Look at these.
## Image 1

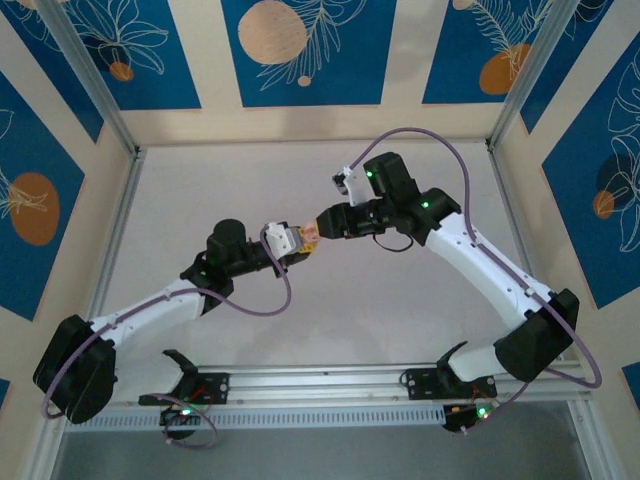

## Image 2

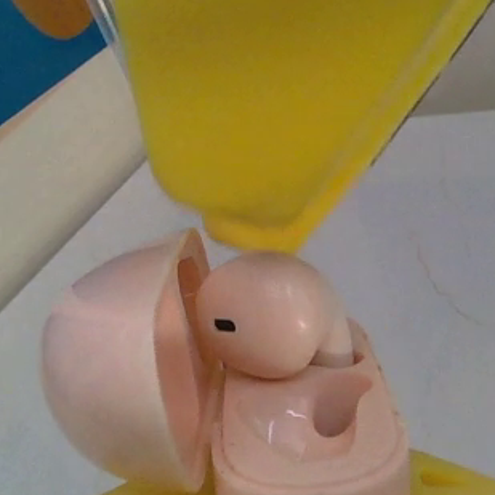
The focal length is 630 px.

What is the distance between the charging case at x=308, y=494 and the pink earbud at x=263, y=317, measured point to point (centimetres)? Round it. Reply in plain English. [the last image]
About 2 centimetres.
